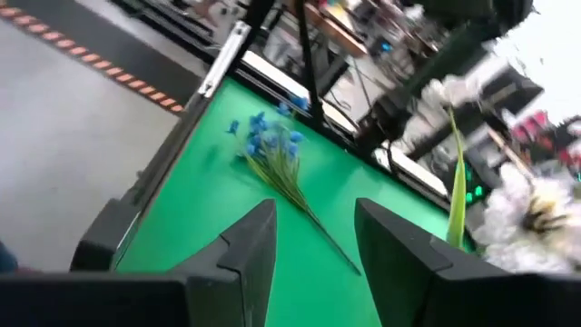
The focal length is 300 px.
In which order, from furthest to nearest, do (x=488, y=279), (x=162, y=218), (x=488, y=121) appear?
(x=488, y=121)
(x=162, y=218)
(x=488, y=279)

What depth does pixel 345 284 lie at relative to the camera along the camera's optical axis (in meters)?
0.41

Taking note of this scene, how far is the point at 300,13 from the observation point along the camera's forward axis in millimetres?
508

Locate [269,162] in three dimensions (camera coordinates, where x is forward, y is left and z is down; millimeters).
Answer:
(466, 33, -1)

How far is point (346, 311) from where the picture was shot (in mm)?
376

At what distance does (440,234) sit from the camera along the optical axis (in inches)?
27.23

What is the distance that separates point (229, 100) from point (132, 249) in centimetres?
32.8

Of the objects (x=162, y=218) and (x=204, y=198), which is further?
(x=204, y=198)

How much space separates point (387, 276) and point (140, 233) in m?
0.27

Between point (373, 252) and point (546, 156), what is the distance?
4411 mm

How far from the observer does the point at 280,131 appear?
49.8 cm

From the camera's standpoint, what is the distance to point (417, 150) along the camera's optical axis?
3.38 meters

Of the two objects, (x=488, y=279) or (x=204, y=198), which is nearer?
(x=488, y=279)

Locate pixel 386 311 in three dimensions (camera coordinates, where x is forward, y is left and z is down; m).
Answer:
(0.087, -0.029, 0.044)

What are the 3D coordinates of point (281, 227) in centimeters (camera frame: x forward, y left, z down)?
(41.1, 1.1, 9.0)

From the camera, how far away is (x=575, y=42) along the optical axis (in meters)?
4.02

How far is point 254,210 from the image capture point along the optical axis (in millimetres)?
91

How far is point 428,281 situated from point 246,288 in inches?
1.57

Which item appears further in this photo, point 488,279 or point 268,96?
point 268,96

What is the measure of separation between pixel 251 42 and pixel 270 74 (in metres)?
0.13

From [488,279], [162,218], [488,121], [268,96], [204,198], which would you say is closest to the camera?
[488,279]

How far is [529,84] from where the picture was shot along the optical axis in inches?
148.12

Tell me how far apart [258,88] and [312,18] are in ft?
4.18
